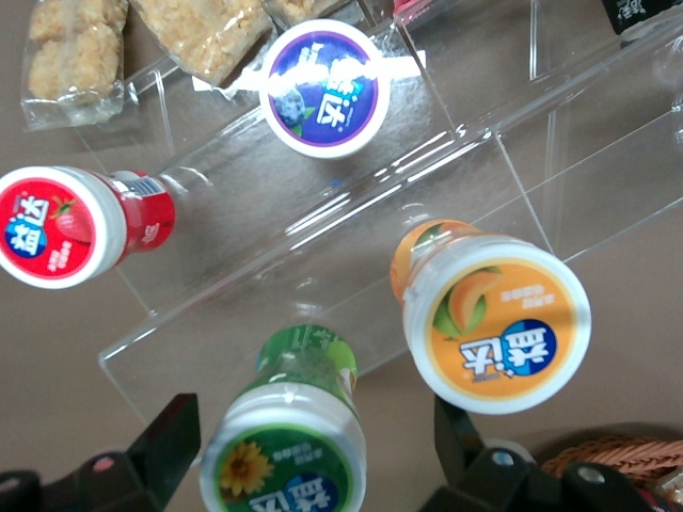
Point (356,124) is 0.170 m above the table.
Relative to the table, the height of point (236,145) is 0.000 m.
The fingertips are 0.204 m off the table.
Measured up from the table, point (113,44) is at 0.030 m.
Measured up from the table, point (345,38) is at 0.170 m.
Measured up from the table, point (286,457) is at 0.232 m.
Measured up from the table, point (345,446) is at 0.229 m.
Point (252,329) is 0.146 m above the table.
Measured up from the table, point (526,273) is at 0.231 m.
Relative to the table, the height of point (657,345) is 0.000 m.
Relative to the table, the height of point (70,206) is 0.170 m.
